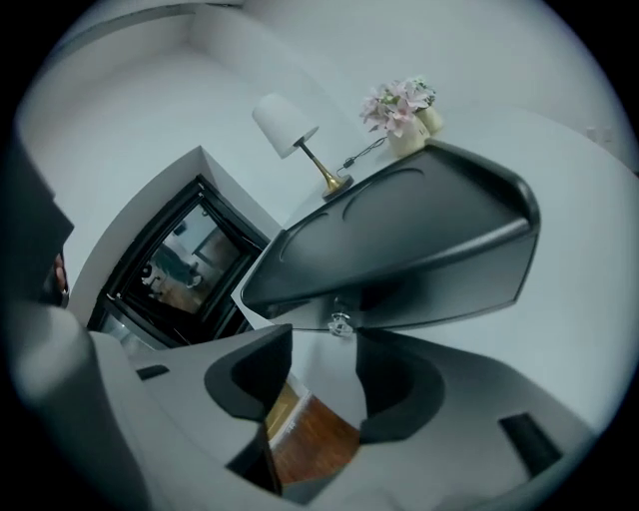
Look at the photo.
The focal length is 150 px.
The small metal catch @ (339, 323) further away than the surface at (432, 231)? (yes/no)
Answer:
yes
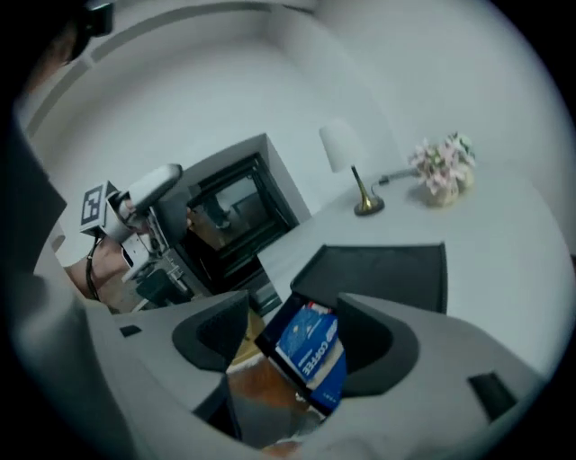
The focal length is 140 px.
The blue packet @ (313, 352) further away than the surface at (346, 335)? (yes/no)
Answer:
yes
